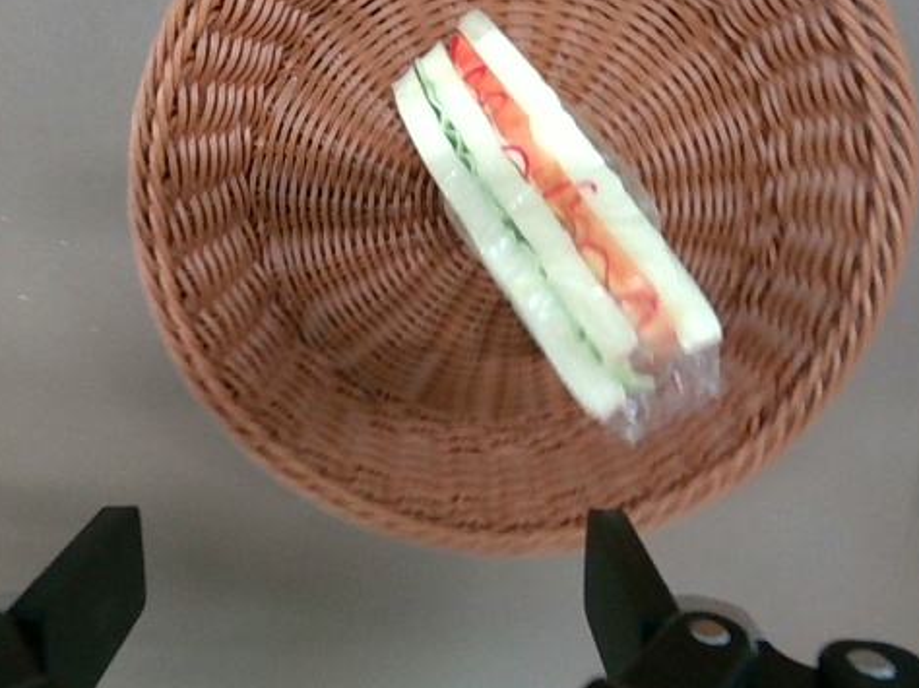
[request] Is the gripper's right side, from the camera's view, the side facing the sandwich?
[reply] yes
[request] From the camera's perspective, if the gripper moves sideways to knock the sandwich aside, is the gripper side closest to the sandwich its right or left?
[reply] right
